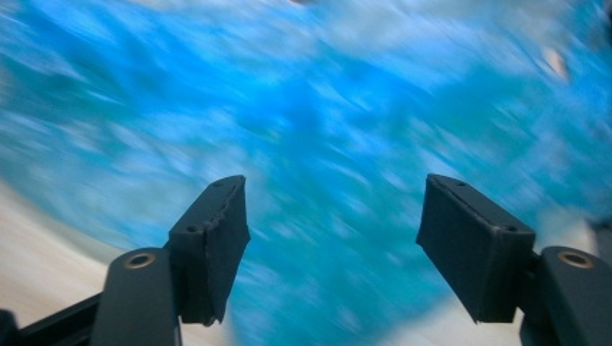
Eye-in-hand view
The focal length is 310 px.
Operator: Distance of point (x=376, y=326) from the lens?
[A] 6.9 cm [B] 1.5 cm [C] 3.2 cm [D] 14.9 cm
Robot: D
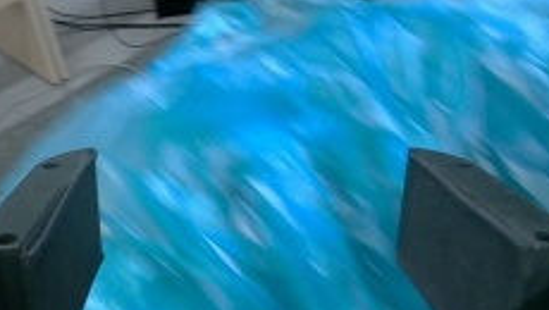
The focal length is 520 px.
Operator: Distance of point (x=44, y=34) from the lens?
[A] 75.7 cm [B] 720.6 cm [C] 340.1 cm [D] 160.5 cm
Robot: D
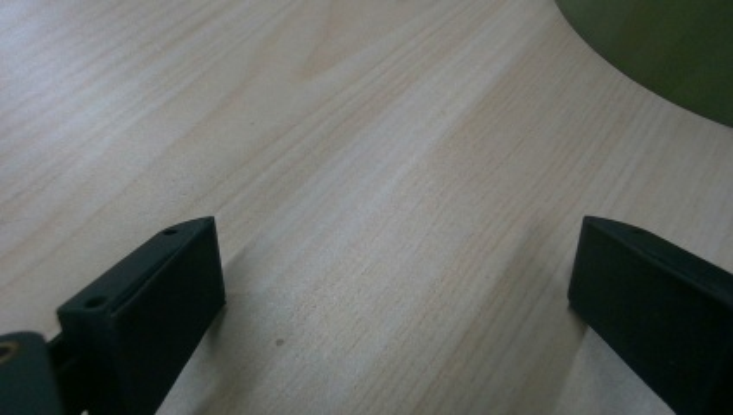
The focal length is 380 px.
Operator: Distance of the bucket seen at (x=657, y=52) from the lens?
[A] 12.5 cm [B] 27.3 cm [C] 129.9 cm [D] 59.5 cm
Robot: A
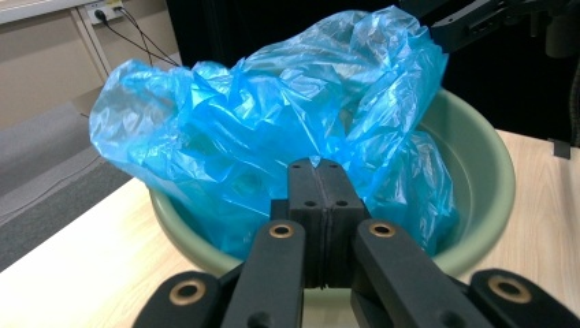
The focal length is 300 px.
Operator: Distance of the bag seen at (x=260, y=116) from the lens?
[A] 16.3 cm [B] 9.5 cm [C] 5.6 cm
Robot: A
